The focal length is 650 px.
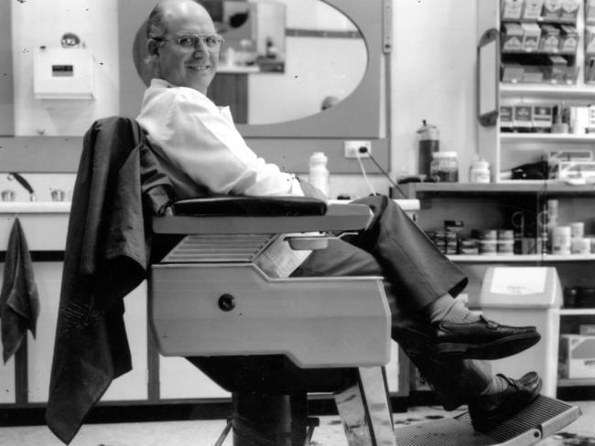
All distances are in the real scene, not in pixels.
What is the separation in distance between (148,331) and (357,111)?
5.53 feet

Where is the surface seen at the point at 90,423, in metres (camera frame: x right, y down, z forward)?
(-0.97, 0.94, 3.04)

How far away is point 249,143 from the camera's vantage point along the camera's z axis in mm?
3607

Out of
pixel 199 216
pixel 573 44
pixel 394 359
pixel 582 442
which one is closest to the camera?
pixel 199 216

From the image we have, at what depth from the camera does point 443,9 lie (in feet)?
12.5

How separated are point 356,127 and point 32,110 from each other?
177 cm

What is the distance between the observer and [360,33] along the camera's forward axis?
12.1 feet

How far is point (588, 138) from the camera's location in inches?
148

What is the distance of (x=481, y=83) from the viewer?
3.74 m

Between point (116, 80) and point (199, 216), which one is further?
point (116, 80)

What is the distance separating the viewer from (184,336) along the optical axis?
1.33 metres

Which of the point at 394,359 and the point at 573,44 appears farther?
the point at 573,44

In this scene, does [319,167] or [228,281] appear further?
[319,167]

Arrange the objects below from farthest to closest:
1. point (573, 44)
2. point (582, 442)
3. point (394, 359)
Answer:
point (573, 44) > point (394, 359) > point (582, 442)

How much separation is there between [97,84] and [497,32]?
86.6 inches

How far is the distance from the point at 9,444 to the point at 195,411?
81 centimetres

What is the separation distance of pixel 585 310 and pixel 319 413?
5.04 feet

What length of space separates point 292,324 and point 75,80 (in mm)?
2466

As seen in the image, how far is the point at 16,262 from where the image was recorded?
2.79 metres

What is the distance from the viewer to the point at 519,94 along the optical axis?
380 centimetres

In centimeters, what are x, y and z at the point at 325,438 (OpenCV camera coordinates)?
(12, 92, 275)

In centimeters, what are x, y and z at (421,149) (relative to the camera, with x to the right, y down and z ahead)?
(71, -42, 371)

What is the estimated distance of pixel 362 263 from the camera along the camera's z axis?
5.02 ft
